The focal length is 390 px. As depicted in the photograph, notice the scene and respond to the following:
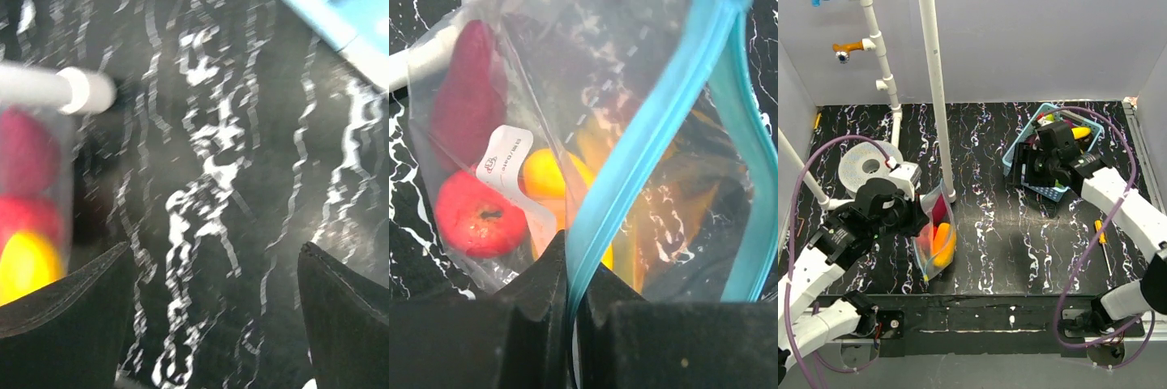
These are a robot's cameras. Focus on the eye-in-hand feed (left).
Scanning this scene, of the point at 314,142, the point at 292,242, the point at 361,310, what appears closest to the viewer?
the point at 361,310

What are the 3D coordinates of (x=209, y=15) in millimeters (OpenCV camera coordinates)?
(12, -140, 303)

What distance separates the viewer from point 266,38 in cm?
28.7

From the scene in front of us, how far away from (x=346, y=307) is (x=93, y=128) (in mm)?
324

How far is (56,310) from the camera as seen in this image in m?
0.084

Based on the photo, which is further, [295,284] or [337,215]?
[295,284]

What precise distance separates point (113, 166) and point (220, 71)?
0.134m

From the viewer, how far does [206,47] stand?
308mm

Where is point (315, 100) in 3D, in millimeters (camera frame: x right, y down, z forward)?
(89, -69, 279)

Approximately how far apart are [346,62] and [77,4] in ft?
0.794

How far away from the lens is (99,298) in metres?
0.106

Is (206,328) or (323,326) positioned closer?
(323,326)

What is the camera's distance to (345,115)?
0.271 metres

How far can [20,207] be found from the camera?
33.7cm

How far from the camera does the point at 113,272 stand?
12.0 centimetres

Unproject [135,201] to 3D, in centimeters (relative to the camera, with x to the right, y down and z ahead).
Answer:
(-5.5, 0.6, 36.5)

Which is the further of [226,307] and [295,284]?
[226,307]

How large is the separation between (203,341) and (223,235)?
4.20 inches

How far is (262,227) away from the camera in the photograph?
314 mm

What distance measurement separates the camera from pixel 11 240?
1.070ft

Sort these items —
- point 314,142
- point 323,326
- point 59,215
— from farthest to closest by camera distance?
point 59,215 > point 314,142 > point 323,326

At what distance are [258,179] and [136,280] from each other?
16.0cm

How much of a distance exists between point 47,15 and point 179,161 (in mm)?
188
